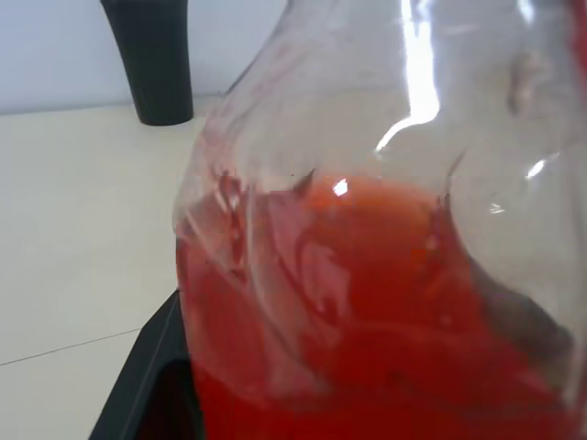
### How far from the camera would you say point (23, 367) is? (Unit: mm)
About 188 mm.

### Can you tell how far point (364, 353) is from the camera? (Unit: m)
About 0.082 m.

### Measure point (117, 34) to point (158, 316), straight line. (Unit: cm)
About 41.9 cm.

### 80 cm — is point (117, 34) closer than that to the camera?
Yes.

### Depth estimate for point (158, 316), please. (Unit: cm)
About 7.7 cm.

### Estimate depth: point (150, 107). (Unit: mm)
About 435 mm.

